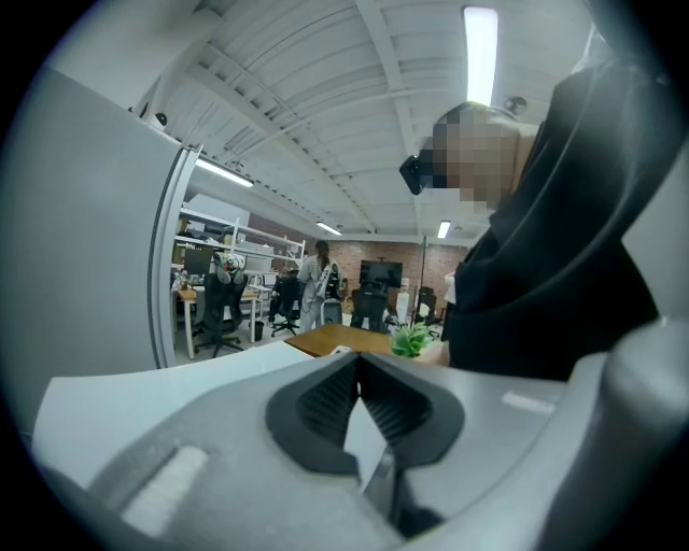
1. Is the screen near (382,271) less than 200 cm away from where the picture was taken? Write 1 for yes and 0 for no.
0
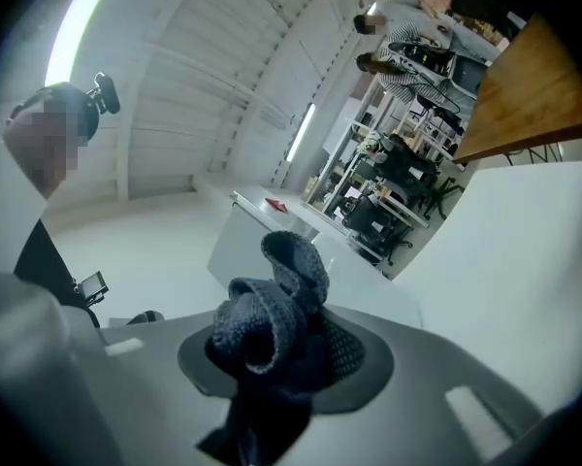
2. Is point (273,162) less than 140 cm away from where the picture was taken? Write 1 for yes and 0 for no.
0
